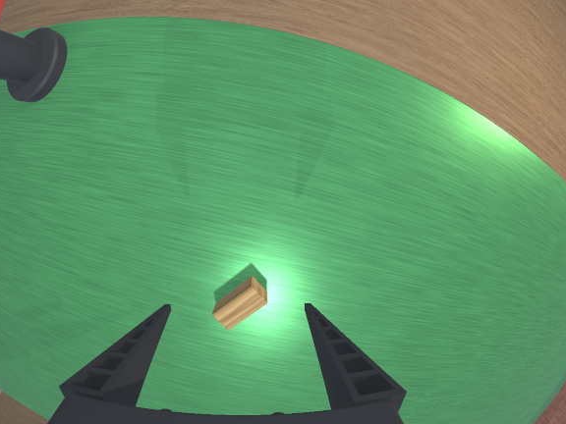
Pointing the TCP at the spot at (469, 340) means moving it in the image down.
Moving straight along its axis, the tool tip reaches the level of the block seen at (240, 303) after 0.072m.
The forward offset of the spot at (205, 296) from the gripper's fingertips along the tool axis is 0.098m.
